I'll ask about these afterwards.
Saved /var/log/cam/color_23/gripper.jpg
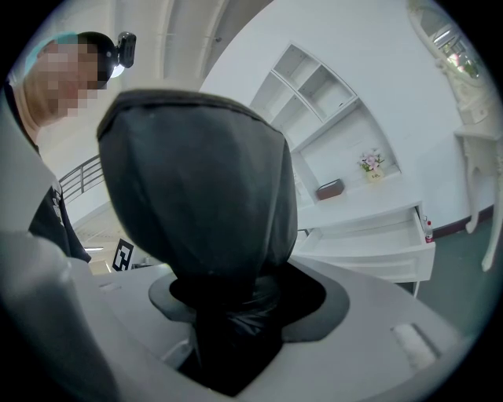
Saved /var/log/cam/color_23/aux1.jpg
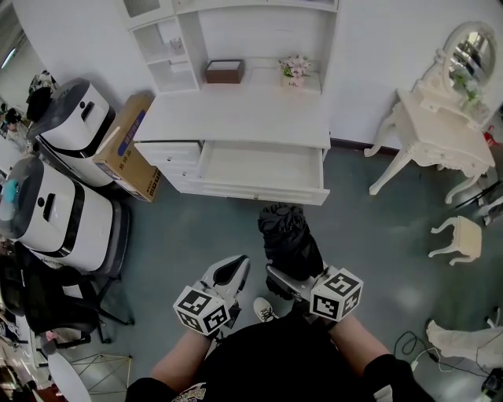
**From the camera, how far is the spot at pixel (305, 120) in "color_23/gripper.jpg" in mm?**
891

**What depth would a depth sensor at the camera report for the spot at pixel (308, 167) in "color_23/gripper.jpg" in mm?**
1076

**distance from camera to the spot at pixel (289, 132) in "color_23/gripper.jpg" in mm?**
1070

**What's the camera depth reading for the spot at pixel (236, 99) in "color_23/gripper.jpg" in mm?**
1306

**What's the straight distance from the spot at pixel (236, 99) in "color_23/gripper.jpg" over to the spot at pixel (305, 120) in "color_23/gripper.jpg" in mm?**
1005

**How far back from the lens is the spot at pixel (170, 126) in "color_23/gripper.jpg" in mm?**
46

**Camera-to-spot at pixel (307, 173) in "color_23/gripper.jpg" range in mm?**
1039

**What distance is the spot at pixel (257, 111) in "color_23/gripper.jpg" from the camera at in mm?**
1017

